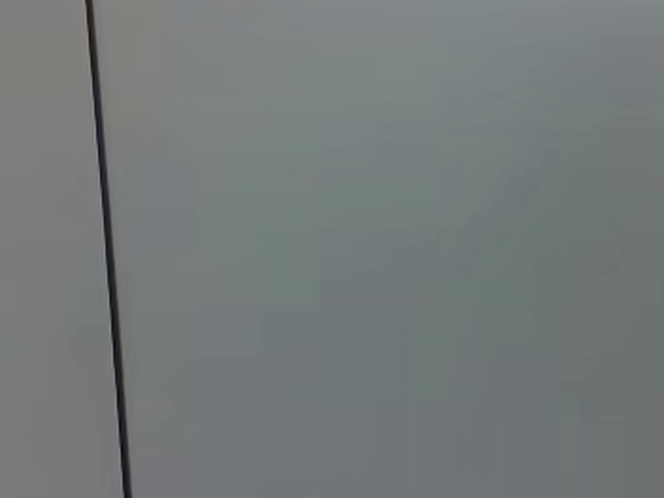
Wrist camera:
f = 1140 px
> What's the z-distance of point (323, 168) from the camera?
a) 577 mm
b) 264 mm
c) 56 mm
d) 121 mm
a
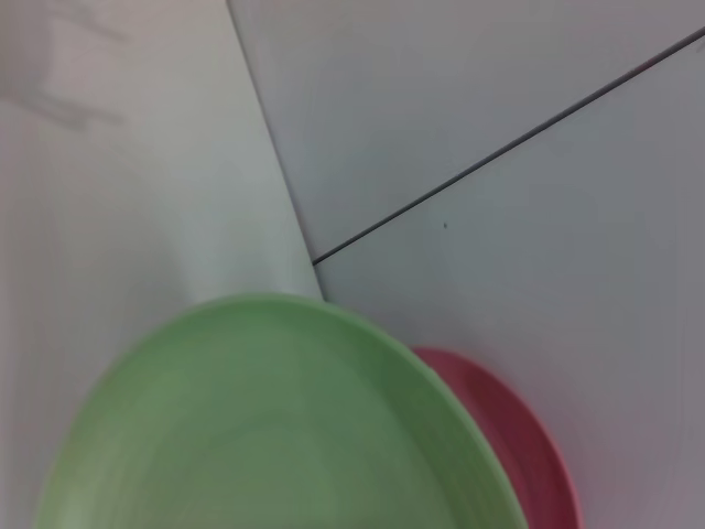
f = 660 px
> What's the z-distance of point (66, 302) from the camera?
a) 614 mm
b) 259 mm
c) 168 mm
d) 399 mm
d
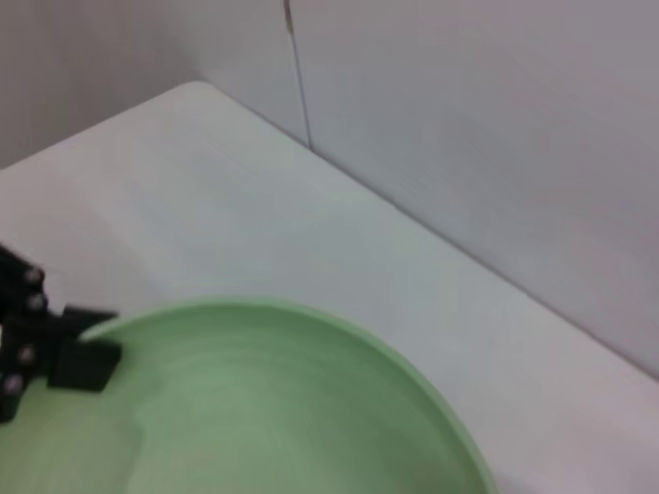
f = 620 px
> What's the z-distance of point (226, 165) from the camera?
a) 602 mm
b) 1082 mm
a
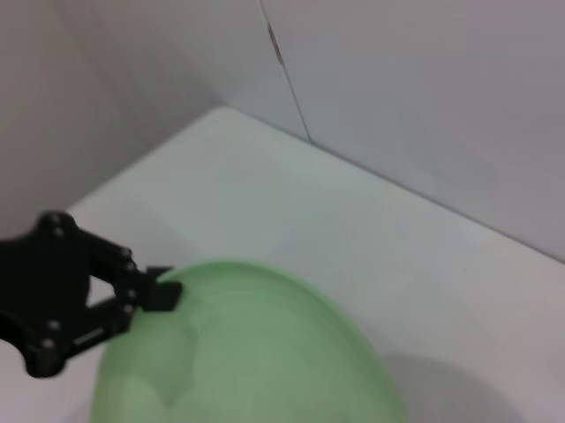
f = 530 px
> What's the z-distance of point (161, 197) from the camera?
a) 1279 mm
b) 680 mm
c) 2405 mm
b
